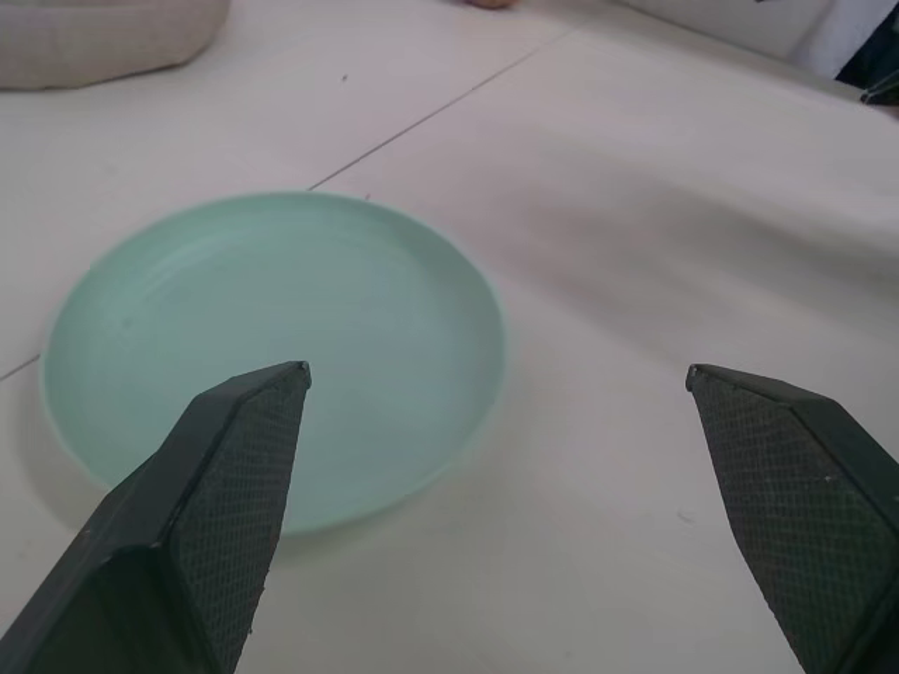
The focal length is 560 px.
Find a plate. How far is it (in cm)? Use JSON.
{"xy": [242, 284], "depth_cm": 27.4}
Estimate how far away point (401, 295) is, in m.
0.28
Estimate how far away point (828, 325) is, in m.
0.32
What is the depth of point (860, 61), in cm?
61.0
